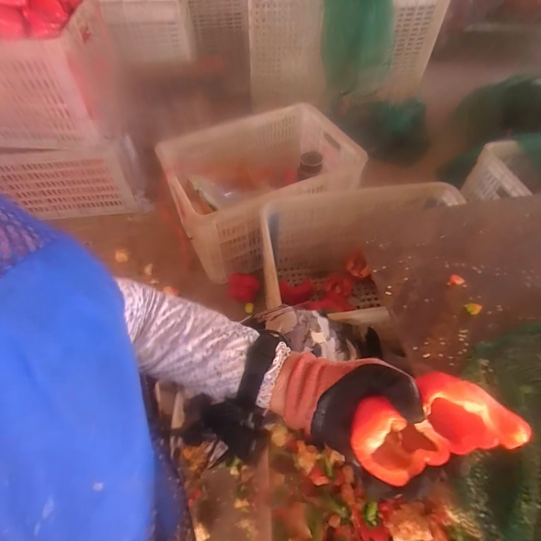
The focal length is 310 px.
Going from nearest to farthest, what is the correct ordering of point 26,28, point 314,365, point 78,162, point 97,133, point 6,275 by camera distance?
point 6,275 < point 314,365 < point 26,28 < point 97,133 < point 78,162

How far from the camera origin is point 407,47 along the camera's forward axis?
1353mm

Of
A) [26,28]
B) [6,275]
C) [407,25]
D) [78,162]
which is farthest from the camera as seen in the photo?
[407,25]

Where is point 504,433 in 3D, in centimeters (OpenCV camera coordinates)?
(17.1, 11.9, 22.9)

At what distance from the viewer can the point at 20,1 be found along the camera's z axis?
0.630m

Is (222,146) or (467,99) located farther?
(467,99)

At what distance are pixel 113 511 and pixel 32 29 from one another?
35.61 inches

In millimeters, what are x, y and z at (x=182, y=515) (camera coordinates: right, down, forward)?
(-104, 291, 372)

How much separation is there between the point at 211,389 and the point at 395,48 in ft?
5.210

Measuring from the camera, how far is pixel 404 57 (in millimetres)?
1356

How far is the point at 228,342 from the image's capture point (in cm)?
32.2

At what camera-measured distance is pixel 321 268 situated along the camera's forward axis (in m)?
0.984

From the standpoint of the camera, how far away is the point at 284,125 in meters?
1.092

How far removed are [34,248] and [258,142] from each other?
39.82 inches

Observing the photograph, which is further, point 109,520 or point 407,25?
point 407,25

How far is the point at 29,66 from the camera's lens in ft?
2.118

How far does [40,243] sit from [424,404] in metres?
0.298

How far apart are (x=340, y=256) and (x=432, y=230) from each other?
1.181 feet

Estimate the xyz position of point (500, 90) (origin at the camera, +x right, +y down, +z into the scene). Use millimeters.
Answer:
(917, -720, 1254)

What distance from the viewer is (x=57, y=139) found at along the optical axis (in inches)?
32.53

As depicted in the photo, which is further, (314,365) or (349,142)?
(349,142)

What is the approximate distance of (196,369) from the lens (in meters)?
0.322

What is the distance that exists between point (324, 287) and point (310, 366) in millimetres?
678
